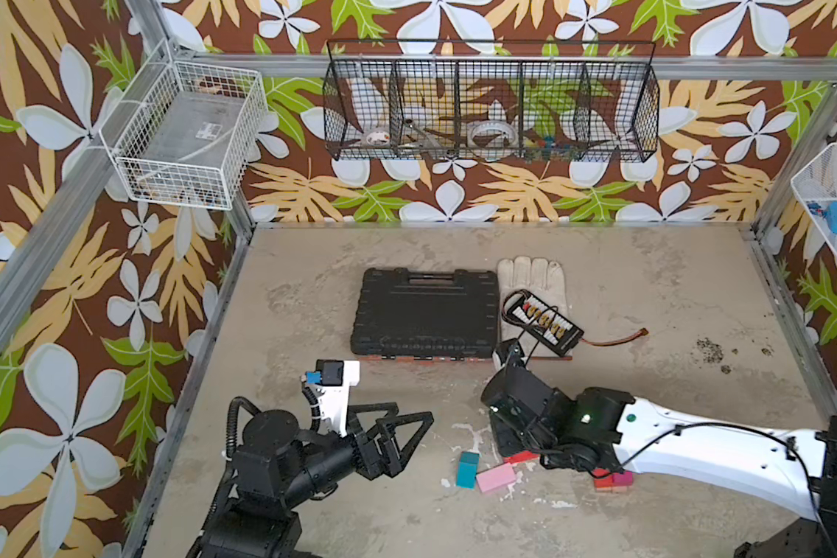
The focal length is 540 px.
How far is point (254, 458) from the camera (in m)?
0.540
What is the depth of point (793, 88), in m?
1.003
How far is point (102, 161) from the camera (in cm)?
74.1
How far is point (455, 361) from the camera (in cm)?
98.4
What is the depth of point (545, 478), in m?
0.875
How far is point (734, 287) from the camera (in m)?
1.128
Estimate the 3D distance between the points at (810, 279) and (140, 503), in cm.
130.9
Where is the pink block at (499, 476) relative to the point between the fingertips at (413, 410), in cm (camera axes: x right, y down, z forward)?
12.1, 14.1, 14.9
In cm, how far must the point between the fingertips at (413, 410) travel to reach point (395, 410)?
4.8
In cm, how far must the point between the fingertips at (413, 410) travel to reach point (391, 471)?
10.7
